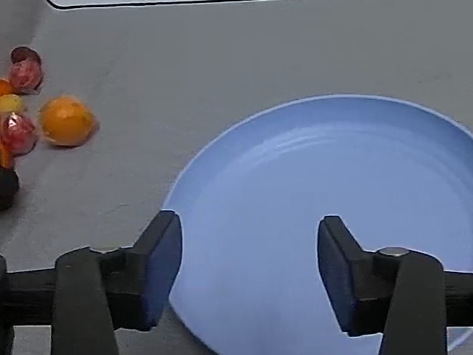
[request] which way does the orange @ <66, 121> need to move to get to the blue plate @ <399, 170>? left or right?
[reply] right
[request] Is the orange @ <66, 121> less wide than 5.4 centimetres? Return a boolean.
[reply] True
